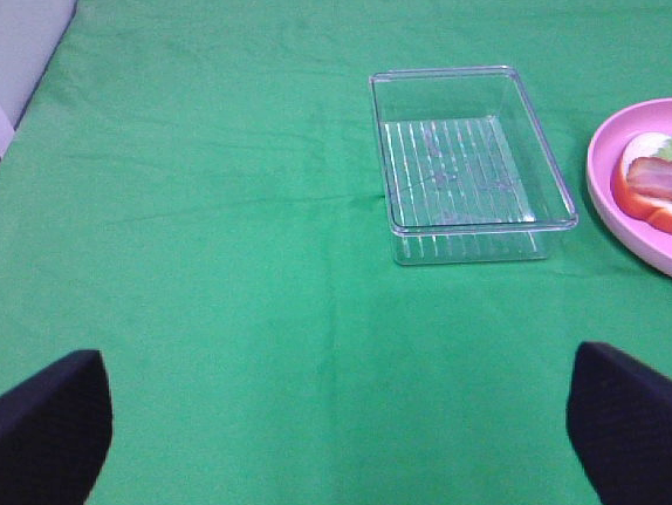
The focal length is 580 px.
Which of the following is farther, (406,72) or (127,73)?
(127,73)

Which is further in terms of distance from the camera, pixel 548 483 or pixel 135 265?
pixel 135 265

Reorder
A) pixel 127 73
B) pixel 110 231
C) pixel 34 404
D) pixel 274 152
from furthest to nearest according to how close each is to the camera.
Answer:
pixel 127 73
pixel 274 152
pixel 110 231
pixel 34 404

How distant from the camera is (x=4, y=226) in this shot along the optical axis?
1.542ft

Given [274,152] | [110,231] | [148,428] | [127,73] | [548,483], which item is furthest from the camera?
[127,73]

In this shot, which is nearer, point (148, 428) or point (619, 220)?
point (148, 428)

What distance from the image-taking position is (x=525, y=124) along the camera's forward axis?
0.490 m

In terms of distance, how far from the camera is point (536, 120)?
472 millimetres

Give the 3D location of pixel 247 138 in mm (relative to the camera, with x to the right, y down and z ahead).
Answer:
(-82, -106, 534)

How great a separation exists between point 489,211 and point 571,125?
0.144 metres

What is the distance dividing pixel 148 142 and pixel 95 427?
458 mm

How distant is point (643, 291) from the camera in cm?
42.6

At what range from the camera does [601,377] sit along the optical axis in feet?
0.358

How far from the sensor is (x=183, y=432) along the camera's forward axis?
36.6 centimetres

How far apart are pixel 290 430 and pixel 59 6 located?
553 millimetres

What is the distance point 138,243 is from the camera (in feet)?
1.506

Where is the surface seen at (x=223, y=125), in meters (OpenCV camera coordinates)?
(-0.107, -0.120, 0.547)

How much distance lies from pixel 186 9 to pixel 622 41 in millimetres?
494

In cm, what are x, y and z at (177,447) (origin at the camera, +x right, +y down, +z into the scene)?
(-9.7, 11.9, 36.1)

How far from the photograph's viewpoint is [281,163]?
1.686ft

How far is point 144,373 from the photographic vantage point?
39.1 cm

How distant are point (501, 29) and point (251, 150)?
33.0 cm

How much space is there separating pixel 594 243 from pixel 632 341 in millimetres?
87
